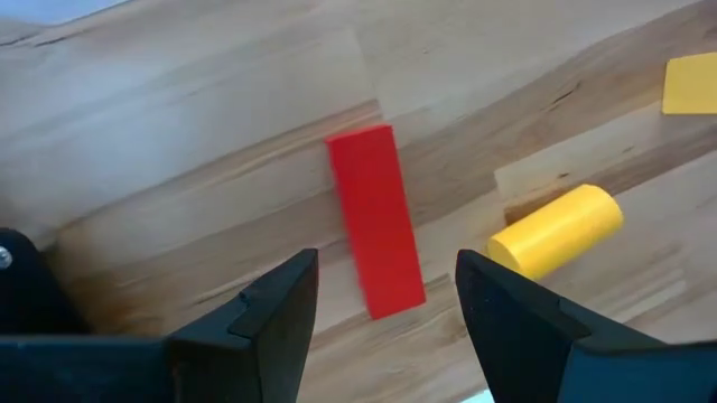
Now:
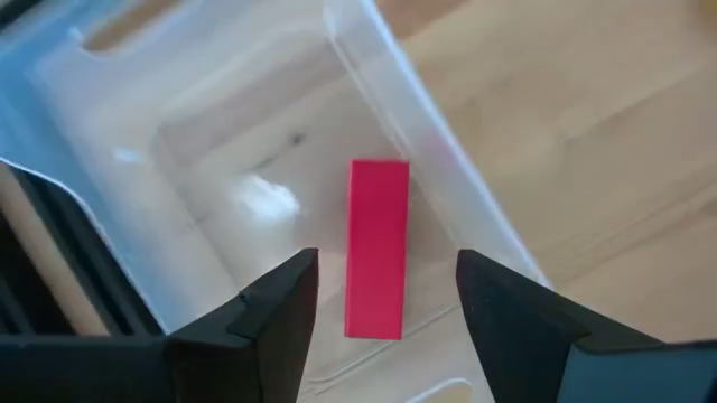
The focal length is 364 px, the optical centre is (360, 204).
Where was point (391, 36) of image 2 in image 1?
out of view
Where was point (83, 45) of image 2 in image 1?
out of view
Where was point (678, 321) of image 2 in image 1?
[508, 30]
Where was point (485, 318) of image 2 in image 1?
on the gripper
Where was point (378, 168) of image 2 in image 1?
moved
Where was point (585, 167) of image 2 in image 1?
out of view
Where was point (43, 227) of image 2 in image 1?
out of view
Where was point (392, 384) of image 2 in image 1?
[158, 46]
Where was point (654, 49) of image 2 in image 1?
out of view
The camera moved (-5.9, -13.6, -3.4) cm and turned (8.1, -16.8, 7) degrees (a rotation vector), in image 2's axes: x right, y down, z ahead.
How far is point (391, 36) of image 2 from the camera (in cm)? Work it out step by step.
Match in image 1: out of view, so can't triangulate
Depth by eye ≈ 19.2 cm
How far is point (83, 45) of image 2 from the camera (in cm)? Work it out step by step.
Match in image 1: out of view, so can't triangulate
Depth by eye ≈ 19.9 cm
